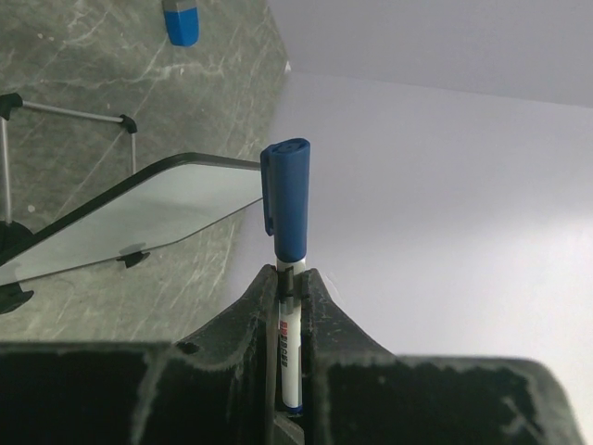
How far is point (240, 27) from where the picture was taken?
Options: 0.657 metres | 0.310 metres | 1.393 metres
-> 0.657 metres
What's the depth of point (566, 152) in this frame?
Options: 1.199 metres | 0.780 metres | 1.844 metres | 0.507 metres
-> 0.780 metres
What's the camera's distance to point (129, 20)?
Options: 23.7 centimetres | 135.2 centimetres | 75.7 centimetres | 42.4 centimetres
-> 42.4 centimetres
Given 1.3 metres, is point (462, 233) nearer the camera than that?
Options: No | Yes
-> Yes
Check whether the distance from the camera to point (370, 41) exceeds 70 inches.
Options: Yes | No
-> No
